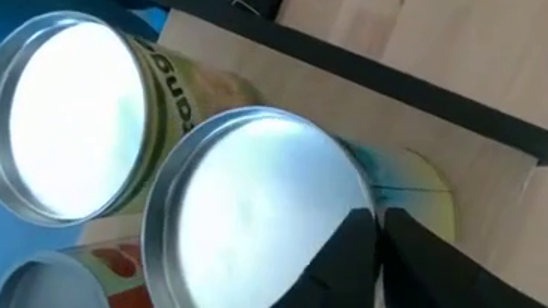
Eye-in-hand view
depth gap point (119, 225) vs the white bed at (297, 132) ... Not in frame.
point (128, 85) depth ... 15.7 cm.
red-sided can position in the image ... (52, 301)
